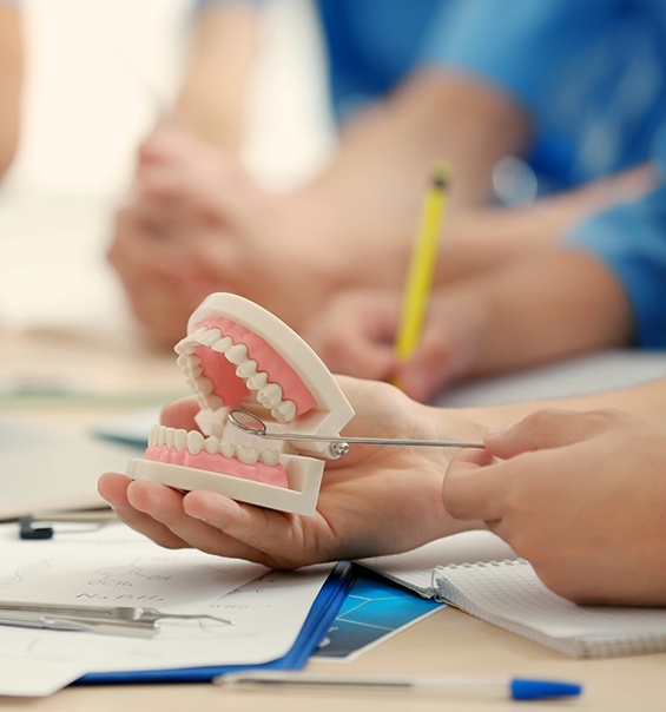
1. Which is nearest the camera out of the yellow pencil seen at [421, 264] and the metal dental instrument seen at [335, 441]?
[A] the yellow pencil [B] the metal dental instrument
B
